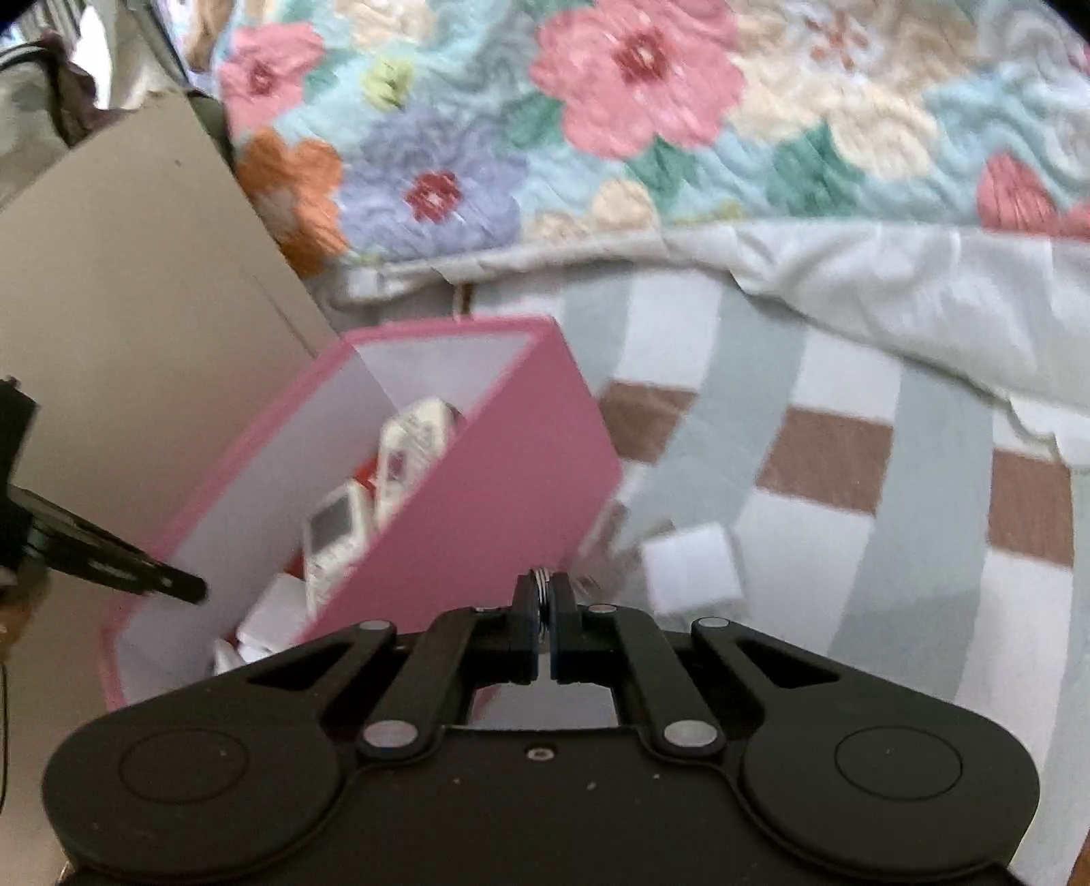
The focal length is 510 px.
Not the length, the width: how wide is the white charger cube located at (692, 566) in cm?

3.9 centimetres

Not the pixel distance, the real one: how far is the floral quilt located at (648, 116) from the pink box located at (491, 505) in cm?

26.1 centimetres

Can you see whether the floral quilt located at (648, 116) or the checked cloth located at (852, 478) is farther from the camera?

the floral quilt

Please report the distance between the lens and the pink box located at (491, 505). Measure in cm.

21.1 centimetres

